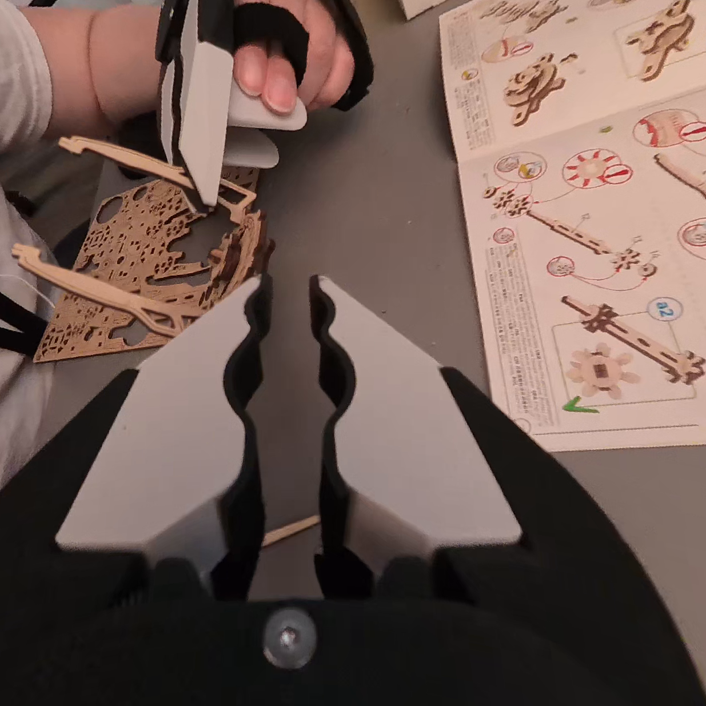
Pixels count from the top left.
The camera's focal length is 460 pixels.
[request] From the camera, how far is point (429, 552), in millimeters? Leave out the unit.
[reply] 67
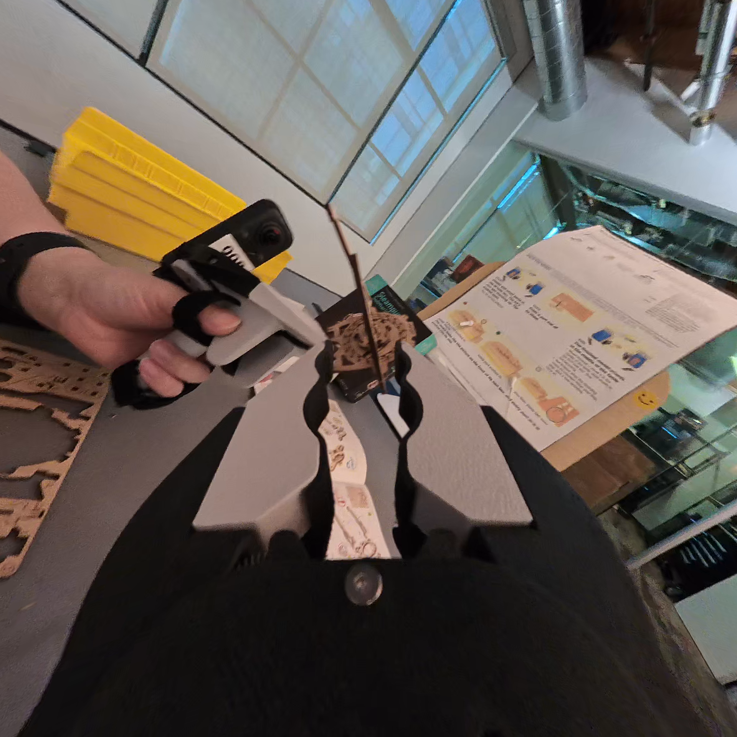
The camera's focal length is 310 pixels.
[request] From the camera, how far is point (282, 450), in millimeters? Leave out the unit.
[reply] 79
